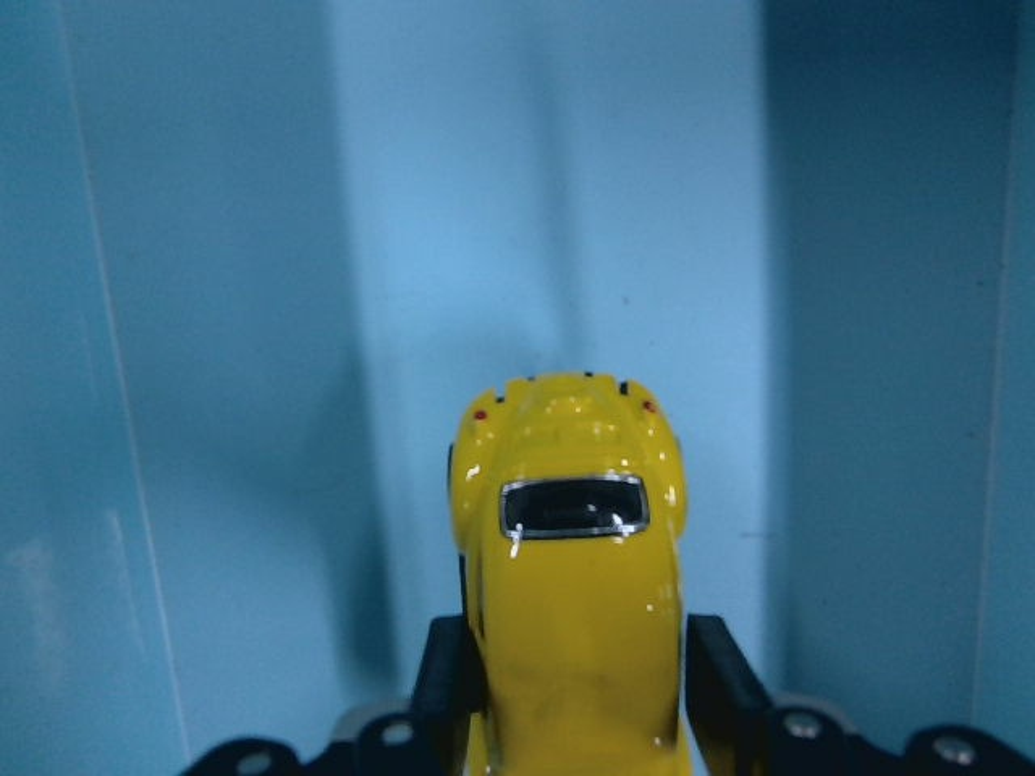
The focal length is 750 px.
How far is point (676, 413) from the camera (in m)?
0.189
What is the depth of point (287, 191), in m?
0.174
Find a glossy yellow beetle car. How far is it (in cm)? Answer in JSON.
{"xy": [566, 464], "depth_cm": 14.2}
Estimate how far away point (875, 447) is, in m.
0.192
